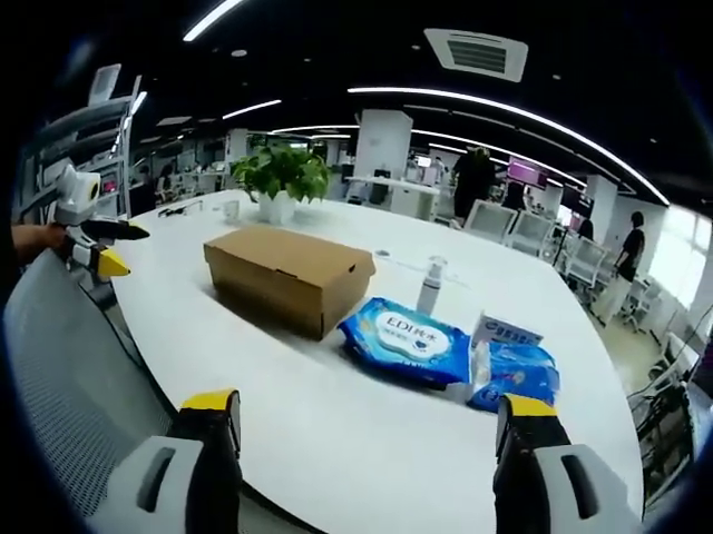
How big is the depth gap between the plant @ (281, 178) and the wipes pack @ (408, 340), in inches? Answer in JSON.
Answer: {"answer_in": 15.5}
Which is farther from the spot the photo was taken from, the worktop @ (334, 445) or the box @ (287, 276)? Answer in JSON.
Answer: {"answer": "box"}
If you measured straight from the box @ (287, 276) to the wipes pack @ (408, 340) with a ruler, what would you get, in inches? Answer in JSON.
Answer: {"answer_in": 7.1}
Point (531, 249) from the plant @ (281, 178), distance, in inches? Answer in JSON.
Answer: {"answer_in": 104.1}
i need the depth for point (413, 369)
Measure in inches. Answer in JSON.
Answer: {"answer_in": 10.6}
